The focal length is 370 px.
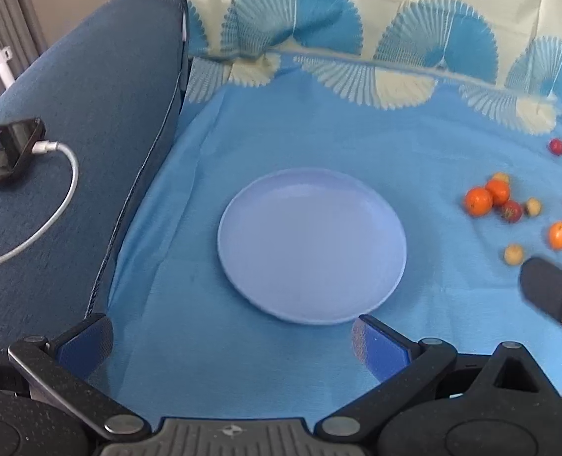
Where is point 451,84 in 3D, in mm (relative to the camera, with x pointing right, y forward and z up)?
(327, 603, 265)

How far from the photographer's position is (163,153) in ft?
1.533

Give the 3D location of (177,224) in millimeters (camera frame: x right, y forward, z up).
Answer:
(-115, 400, 4)

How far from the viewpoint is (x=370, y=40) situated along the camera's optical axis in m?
0.589

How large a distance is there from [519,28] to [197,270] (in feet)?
2.411

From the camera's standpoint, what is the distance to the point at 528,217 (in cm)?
42.8

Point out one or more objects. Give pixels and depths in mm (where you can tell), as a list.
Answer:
- strawberry (511, 211): 413 mm
- cloth (294, 135): 501 mm
- white charging cable (74, 176)
- blue sofa armrest (96, 95): 340 mm
- empty pale blue plate (313, 245): 385 mm

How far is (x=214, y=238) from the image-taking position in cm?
39.0

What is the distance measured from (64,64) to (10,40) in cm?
52.8

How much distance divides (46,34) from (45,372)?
41.11 inches

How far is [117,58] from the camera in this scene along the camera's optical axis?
0.392 metres

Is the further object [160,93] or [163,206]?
[160,93]

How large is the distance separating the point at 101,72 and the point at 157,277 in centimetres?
24.6

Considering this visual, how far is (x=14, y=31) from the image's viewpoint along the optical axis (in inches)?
24.39

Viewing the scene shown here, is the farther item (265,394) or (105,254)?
(105,254)

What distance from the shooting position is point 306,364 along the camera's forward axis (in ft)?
1.019

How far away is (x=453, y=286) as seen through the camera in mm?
365

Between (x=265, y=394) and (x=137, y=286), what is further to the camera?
(x=137, y=286)
